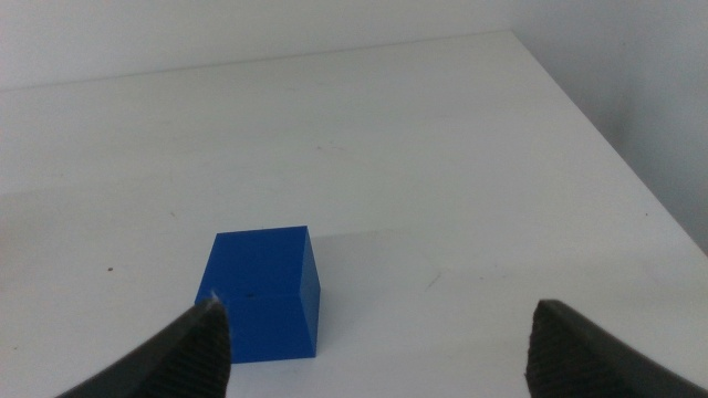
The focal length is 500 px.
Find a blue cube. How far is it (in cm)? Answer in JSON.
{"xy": [260, 293], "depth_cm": 24.2}
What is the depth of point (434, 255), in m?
0.322
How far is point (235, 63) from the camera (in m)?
0.616
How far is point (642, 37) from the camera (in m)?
0.577
